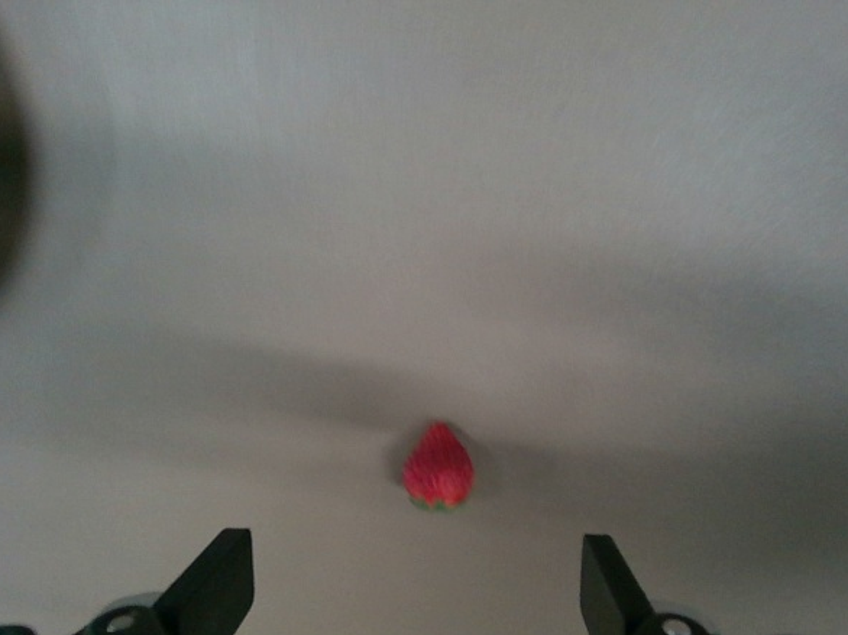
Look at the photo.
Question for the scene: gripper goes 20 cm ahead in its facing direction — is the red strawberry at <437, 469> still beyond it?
No

